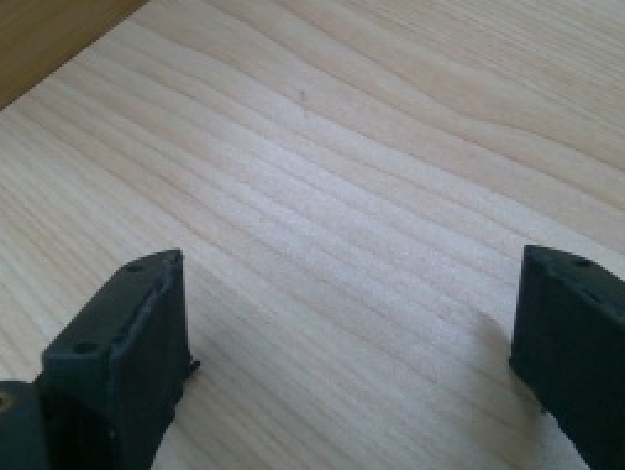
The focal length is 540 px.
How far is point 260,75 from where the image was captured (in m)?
0.145

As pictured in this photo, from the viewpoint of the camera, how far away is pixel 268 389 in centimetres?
10.2

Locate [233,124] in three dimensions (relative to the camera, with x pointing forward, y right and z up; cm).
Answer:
(13.6, -2.0, 2.8)

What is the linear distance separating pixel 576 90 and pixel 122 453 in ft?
0.455

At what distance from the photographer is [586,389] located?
71 mm

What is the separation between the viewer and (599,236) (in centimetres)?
12.0

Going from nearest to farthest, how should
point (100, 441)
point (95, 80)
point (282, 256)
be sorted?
point (100, 441) → point (282, 256) → point (95, 80)

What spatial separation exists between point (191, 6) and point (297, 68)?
0.041 meters

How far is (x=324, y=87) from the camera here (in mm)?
143

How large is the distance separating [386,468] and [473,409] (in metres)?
0.020

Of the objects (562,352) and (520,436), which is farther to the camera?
(520,436)

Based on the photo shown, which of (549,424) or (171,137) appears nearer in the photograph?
(549,424)

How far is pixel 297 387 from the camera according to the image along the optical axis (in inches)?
4.03

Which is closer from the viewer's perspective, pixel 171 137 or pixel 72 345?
pixel 72 345

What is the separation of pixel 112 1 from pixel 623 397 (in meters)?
0.152

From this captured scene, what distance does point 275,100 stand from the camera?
5.53 inches

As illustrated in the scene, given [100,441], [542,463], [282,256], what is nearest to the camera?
[100,441]

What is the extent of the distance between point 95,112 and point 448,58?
0.314ft

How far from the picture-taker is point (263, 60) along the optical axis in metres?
0.148

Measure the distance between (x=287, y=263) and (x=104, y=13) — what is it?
92mm

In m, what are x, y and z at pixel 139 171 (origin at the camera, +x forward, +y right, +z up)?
(0.128, -0.041, 0.015)

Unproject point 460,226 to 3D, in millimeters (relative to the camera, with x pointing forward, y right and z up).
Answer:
(121, 33, 2)

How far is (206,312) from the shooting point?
110 mm
